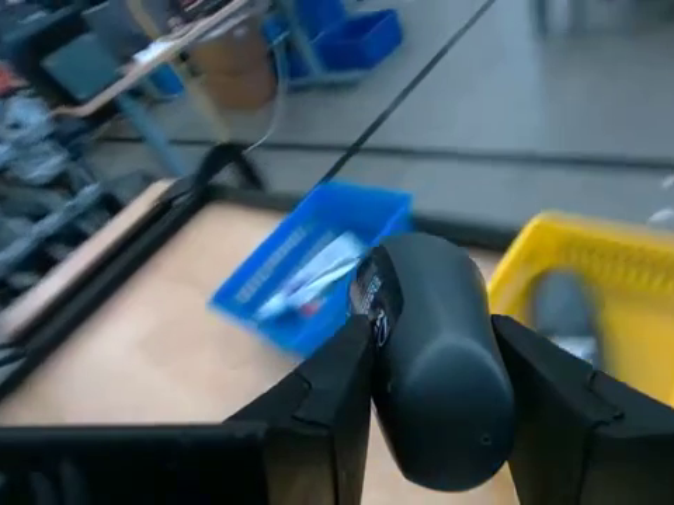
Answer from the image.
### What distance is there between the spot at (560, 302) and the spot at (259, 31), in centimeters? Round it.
346 cm

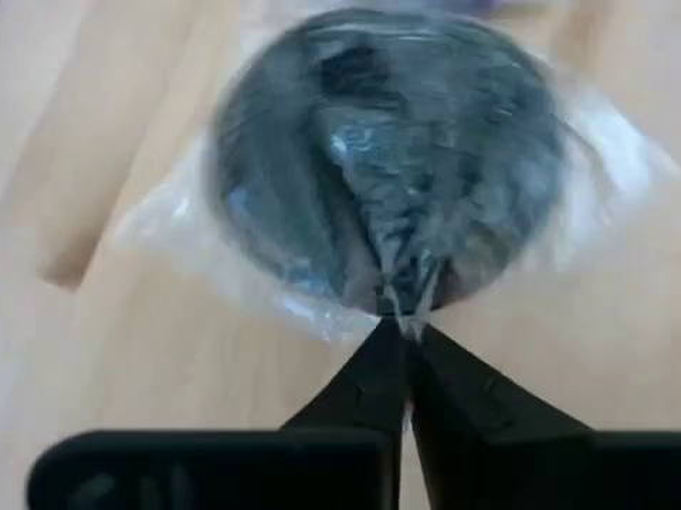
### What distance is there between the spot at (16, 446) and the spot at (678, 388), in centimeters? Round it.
21 cm

